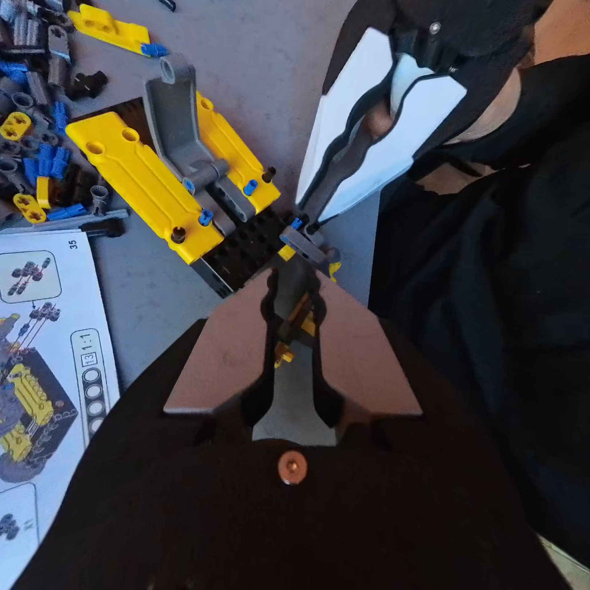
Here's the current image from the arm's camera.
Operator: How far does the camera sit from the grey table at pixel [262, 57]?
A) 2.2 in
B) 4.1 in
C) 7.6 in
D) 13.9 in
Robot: C
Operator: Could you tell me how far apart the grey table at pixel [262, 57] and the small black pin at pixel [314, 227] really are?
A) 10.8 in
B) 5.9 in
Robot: B
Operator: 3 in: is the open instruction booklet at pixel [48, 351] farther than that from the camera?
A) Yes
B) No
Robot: A
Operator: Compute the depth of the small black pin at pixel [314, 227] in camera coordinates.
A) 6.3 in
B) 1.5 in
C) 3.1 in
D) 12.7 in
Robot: A
